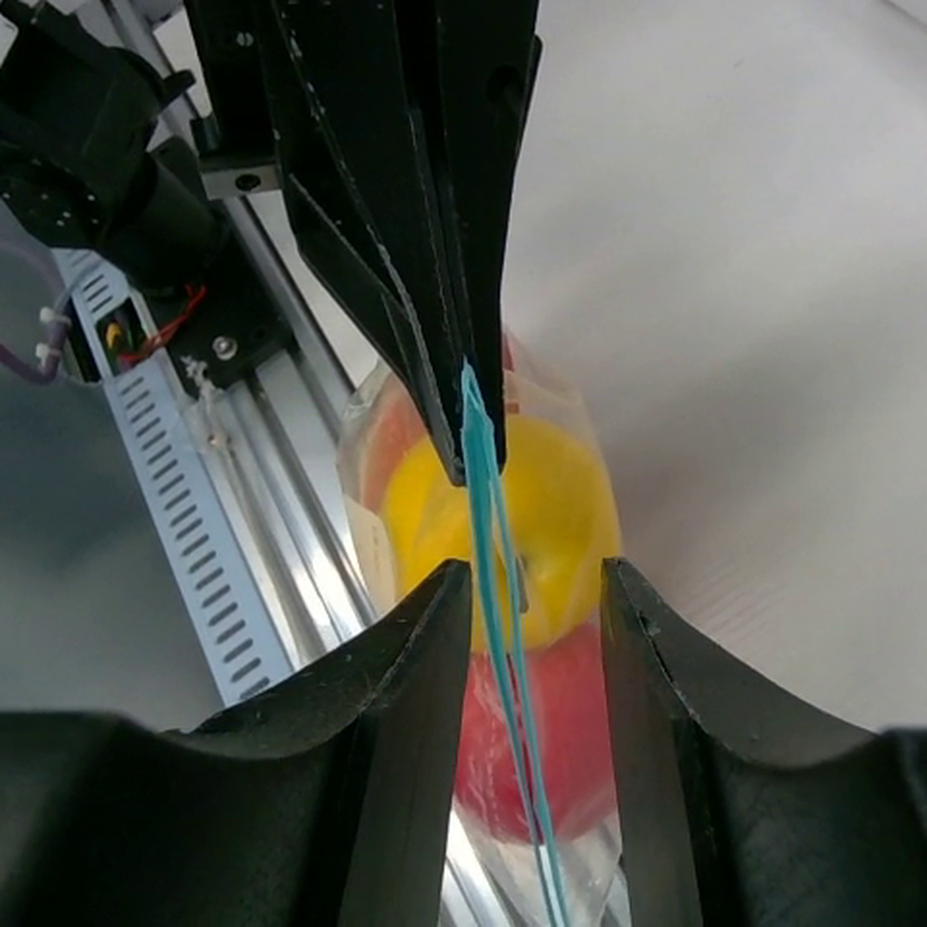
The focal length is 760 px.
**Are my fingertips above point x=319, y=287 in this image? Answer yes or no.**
No.

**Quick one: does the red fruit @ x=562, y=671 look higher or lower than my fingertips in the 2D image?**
Lower.

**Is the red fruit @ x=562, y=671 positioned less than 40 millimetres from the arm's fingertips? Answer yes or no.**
No.

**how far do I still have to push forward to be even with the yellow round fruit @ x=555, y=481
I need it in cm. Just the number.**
6

